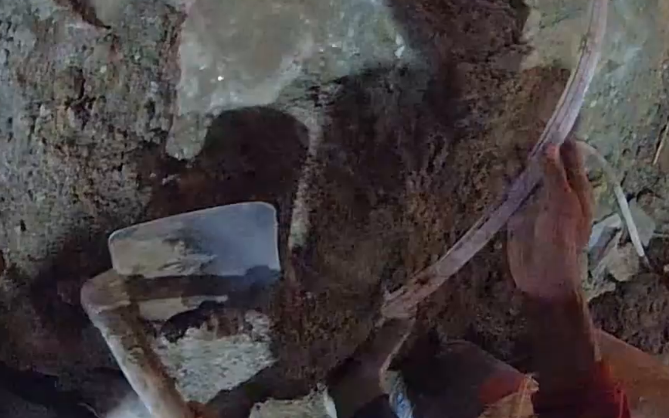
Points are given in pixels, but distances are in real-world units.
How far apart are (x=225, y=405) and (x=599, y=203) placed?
955 millimetres

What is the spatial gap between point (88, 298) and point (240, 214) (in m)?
0.204

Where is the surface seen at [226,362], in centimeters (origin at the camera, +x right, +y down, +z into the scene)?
(-15.4, 21.2, 62.8)

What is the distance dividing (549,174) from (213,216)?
348mm

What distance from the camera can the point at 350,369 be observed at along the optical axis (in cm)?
77.9

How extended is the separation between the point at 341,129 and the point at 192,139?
0.810 feet

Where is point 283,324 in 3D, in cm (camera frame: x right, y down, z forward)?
(-7.4, 16.6, 66.7)

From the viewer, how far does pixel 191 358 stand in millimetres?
588

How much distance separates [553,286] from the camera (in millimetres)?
359

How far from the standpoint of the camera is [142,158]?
2.235ft

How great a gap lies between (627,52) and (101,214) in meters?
0.976

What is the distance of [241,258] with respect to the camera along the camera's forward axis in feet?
1.862

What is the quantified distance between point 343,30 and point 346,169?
283mm

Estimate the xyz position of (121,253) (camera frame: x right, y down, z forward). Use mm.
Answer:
(-235, 46, 483)

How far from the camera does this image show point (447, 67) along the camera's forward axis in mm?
672

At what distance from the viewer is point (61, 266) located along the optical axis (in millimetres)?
587

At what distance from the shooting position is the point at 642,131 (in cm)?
106.0

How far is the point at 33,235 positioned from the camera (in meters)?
0.602
